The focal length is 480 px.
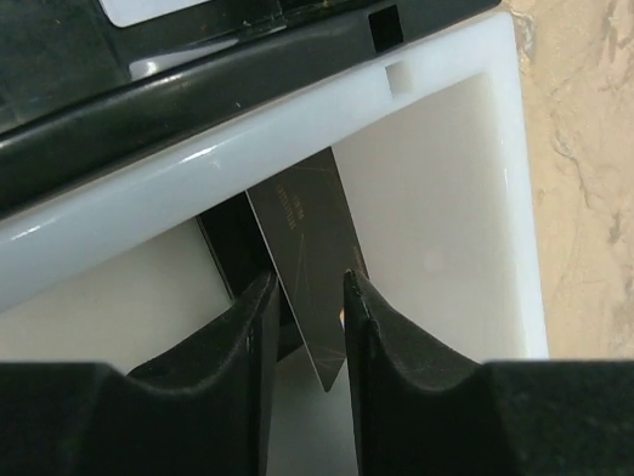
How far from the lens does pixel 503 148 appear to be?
112 mm

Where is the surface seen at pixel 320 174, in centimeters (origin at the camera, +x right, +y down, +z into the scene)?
(0.1, -2.1, 15.8)

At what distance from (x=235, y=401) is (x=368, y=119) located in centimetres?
5.4

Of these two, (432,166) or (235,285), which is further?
(235,285)

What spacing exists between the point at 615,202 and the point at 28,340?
328 mm

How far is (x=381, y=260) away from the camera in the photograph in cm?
17.8

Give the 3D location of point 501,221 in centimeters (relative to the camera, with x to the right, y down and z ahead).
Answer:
(4.7, -0.4, 12.2)

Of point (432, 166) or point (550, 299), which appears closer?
point (432, 166)

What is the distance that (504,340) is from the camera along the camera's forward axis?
0.142 m

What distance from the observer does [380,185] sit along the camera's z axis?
0.155 metres

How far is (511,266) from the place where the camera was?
0.420 feet

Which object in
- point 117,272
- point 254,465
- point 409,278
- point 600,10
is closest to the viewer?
point 254,465

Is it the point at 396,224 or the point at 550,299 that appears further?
the point at 550,299

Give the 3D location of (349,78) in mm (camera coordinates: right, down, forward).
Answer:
(6, -28, 84)

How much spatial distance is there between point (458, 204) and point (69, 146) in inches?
3.85

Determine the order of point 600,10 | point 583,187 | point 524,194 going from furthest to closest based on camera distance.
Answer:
point 583,187 → point 600,10 → point 524,194

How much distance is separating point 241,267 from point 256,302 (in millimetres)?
54

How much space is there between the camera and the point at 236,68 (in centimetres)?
7.4

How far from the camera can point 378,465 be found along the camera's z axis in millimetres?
75

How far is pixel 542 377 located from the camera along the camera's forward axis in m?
0.034

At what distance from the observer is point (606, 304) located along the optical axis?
0.331m

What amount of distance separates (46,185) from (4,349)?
0.095 m
